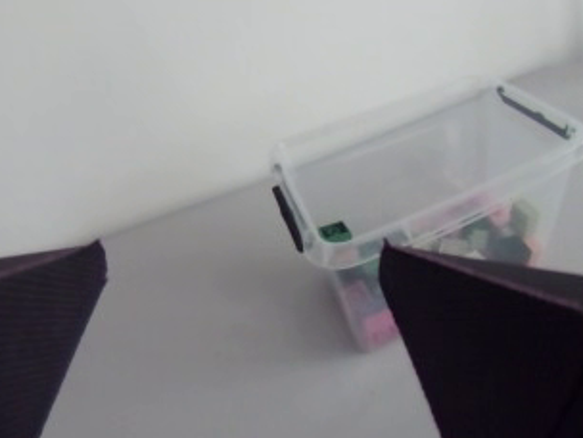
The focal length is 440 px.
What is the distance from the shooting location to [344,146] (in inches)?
17.51

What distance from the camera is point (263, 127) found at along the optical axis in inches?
27.68

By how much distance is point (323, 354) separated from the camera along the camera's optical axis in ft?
1.460

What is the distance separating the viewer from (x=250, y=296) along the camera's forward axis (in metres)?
0.533

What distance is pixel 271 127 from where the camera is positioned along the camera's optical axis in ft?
2.320

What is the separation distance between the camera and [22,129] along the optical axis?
572 mm

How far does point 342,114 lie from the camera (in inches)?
28.94

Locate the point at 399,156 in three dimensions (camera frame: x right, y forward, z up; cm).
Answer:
(12.3, 47.7, 6.7)

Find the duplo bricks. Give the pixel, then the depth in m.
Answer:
[451,241], 0.321 m

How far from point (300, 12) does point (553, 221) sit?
0.472 m

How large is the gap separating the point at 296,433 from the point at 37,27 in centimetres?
61.1

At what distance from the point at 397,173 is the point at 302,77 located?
0.279 metres

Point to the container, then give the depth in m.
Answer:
(432, 185), 0.514 m

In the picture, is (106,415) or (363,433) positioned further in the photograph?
(106,415)

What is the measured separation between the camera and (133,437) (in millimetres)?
397

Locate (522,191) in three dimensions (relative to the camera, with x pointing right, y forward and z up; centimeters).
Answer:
(18.4, 31.2, 1.5)

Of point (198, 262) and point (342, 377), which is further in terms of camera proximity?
point (198, 262)

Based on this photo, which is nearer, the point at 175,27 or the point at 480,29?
the point at 175,27

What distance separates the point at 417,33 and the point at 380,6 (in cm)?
9.1
